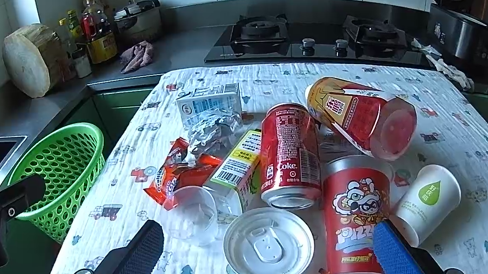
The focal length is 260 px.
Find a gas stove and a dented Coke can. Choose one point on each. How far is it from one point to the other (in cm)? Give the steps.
Gas stove: at (309, 39), depth ~ 74.6 cm
Dented Coke can: at (290, 156), depth ~ 25.6 cm
Gap in the image plane ~ 36.9 cm
Depth gap = 74.6 - 25.6 = 49.0 cm
Straight-line distance = sqrt(gap in the image plane**2 + depth gap**2) = sqrt(36.9**2 + 49.0**2) = 61.3 cm
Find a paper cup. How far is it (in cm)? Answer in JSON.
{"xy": [430, 200], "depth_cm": 22.8}
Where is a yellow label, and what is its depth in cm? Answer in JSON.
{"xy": [239, 171], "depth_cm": 28.9}
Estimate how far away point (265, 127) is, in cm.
30.2
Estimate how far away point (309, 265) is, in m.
0.25
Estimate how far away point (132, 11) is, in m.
0.83
